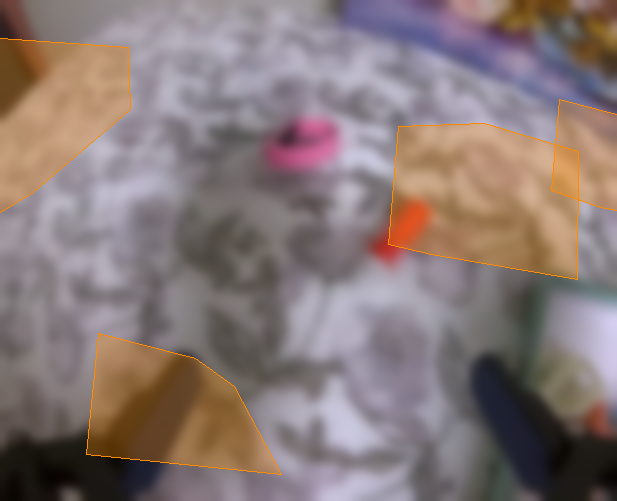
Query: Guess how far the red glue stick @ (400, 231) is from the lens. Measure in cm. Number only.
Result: 21
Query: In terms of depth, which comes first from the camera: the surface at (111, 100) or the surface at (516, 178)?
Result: surface at (516, 178)
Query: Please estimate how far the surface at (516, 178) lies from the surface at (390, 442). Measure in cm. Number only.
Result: 22
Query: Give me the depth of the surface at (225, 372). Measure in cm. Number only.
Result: 20
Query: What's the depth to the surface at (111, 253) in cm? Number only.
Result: 24
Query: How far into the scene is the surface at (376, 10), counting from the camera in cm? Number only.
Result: 33
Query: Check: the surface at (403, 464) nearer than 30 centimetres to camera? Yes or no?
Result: Yes.
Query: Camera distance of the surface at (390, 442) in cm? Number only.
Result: 17
